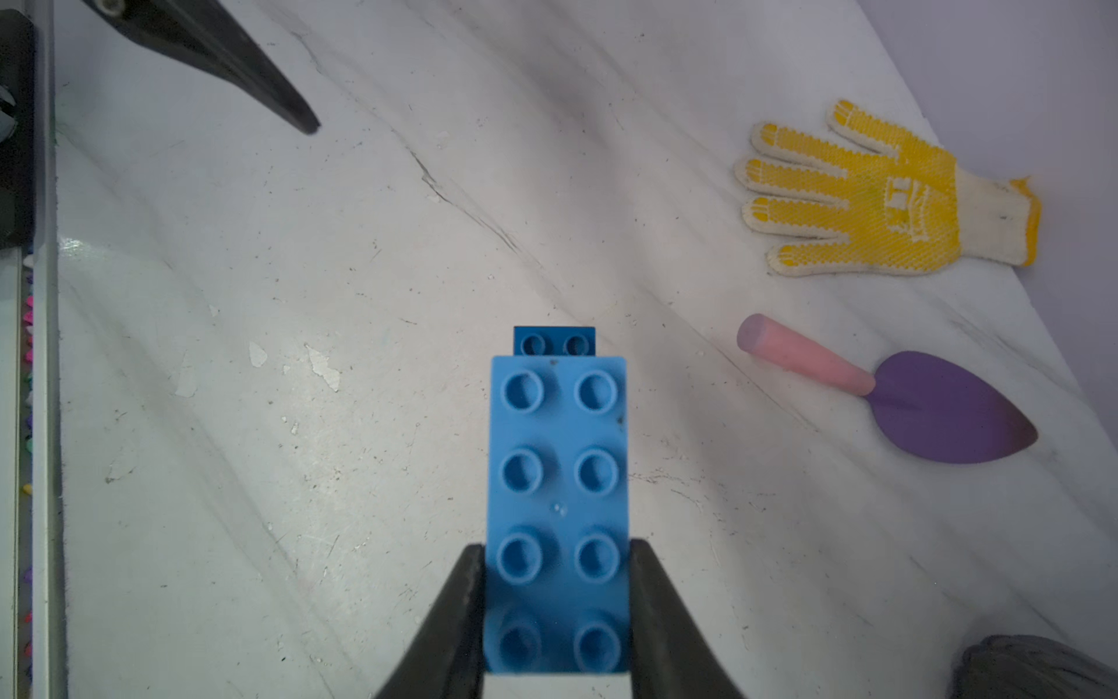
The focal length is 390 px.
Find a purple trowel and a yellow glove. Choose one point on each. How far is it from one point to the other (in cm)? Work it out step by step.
Purple trowel: pixel (941, 413), depth ~ 27.9 cm
Yellow glove: pixel (898, 212), depth ~ 32.1 cm
Offset across the image ~ 14.7 cm
Depth offset = 32.1 - 27.9 = 4.2 cm
Straight-line distance = sqrt(offset across the image**2 + depth offset**2) = sqrt(14.7**2 + 4.2**2) = 15.3 cm
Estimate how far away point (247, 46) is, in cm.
9.4
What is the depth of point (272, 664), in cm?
23.4
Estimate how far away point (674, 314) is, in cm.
29.8
